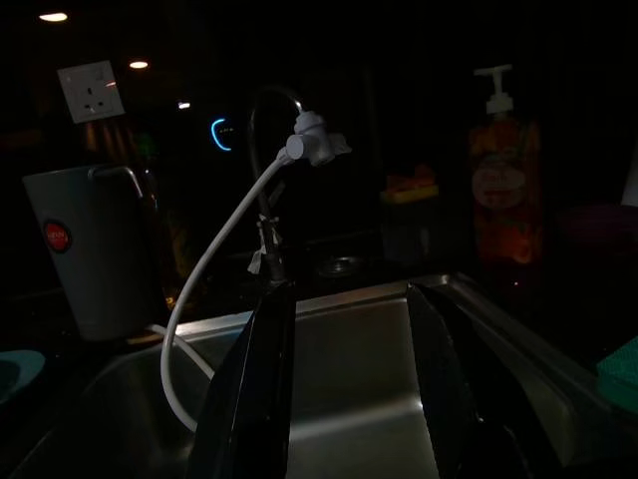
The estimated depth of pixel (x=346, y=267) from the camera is 675 mm.
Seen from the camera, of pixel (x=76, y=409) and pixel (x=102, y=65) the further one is pixel (x=102, y=65).
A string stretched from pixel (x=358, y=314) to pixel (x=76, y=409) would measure 381 mm.
